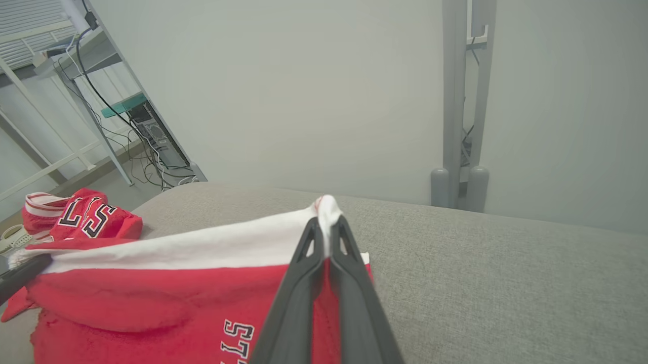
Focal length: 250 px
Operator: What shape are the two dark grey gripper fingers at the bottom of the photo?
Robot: They are long and narrow, tapering toward their tips.
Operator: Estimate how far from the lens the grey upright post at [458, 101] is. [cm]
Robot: 48.2 cm
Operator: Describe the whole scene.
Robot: A gripper pinches the white edge of a piece of red fabric above a grey, textured surface, while another dark gripper holds the fabric at the left. More red and white fabric lies bunched up on the left. Pale panels stand behind the surface, with loose cables and a metal frame in the upper left.
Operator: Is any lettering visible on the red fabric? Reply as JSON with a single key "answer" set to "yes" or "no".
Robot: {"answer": "yes"}
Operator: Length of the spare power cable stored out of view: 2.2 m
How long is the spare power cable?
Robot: The spare power cable is 2.2 m long.
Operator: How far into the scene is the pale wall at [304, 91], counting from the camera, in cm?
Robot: 61.2 cm
